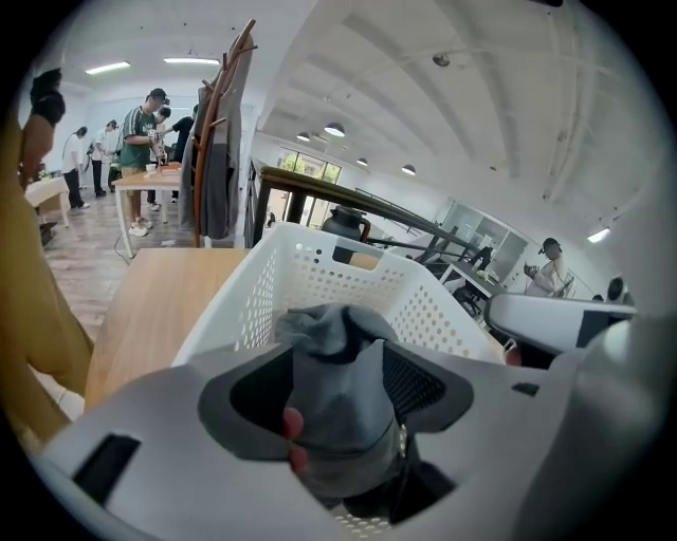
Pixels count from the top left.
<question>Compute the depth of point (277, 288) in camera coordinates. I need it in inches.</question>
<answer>around 9 in</answer>
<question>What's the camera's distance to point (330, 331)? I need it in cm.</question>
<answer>around 17 cm</answer>
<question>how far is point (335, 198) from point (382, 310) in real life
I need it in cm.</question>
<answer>around 57 cm</answer>
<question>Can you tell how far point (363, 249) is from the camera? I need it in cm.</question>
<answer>around 25 cm</answer>
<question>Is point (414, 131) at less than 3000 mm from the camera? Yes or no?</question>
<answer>no</answer>
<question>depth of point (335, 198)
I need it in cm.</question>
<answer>around 70 cm</answer>
